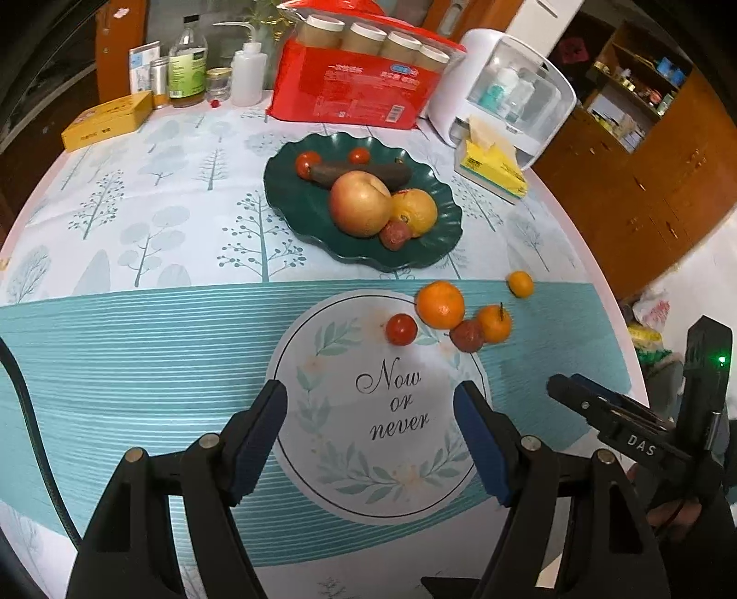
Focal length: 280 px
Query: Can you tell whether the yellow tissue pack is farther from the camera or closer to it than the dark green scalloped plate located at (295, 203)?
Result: farther
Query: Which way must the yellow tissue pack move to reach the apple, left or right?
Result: left
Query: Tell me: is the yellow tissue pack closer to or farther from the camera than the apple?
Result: farther
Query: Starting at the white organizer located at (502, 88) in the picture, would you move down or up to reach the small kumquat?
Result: down
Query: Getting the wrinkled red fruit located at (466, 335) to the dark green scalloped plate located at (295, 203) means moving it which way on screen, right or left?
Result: left
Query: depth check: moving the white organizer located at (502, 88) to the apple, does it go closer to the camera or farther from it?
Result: closer
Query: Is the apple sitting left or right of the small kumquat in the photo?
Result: left
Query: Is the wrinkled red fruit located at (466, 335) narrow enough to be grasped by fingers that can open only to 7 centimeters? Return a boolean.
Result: true
